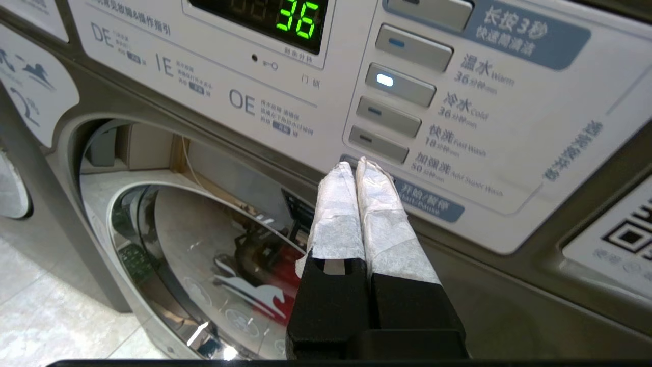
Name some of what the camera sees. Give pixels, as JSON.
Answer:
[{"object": "blue start button", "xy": [433, 204]}]

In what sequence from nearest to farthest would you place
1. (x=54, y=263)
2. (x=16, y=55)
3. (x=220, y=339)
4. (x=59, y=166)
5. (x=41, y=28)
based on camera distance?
(x=41, y=28)
(x=16, y=55)
(x=59, y=166)
(x=220, y=339)
(x=54, y=263)

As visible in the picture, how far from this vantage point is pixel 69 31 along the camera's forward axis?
0.214 meters

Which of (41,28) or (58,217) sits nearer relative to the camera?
(41,28)

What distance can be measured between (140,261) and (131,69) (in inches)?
15.43

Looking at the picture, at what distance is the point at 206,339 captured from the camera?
1.854 ft

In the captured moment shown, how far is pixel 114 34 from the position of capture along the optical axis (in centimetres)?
19.3

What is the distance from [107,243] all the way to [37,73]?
0.274 meters

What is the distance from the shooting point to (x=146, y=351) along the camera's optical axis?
0.860m

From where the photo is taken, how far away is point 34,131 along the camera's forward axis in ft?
1.194

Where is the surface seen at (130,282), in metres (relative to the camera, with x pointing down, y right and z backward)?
(0.159, -0.312, -0.521)

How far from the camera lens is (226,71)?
0.175 metres

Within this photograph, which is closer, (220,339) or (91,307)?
(220,339)

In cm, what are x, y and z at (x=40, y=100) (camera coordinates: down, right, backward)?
(-7.7, -27.0, -30.9)

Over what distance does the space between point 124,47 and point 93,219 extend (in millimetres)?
356

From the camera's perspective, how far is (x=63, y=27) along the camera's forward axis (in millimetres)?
214

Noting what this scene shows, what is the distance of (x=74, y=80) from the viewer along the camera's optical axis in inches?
9.99

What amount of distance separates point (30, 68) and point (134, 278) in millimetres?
347
